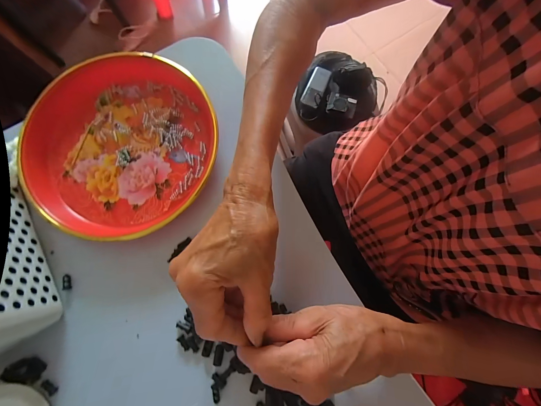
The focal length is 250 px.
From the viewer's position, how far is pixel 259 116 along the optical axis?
207 millimetres

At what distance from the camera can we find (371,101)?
2.391 feet

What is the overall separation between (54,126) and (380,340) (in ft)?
1.369

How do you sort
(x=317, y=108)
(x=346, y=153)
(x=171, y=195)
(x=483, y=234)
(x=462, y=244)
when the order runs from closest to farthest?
1. (x=483, y=234)
2. (x=462, y=244)
3. (x=171, y=195)
4. (x=346, y=153)
5. (x=317, y=108)

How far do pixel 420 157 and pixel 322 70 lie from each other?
604 mm

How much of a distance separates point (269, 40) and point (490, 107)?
0.176 m

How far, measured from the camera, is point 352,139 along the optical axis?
43.5cm

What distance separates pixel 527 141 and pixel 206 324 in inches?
9.23

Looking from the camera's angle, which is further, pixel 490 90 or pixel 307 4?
pixel 307 4

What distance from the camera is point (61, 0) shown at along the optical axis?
1.223 metres

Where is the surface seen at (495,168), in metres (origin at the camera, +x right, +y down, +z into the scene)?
(0.155, -0.024, 0.174)

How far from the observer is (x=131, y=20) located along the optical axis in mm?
1298

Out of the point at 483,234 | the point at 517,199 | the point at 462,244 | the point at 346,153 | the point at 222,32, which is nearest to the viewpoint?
the point at 517,199

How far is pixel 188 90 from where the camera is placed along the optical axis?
1.016 feet

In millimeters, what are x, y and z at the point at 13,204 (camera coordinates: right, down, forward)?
(-283, 2, 279)

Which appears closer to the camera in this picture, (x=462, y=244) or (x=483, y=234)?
(x=483, y=234)

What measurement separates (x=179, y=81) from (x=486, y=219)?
33.8 centimetres

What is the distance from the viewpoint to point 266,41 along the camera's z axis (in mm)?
226

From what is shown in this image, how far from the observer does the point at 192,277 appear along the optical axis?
164 mm

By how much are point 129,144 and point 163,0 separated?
1.319m

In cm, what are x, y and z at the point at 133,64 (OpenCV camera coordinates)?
(-16.6, -16.9, 30.8)

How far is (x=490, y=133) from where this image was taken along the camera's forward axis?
0.569 ft

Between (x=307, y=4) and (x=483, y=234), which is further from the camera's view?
(x=307, y=4)
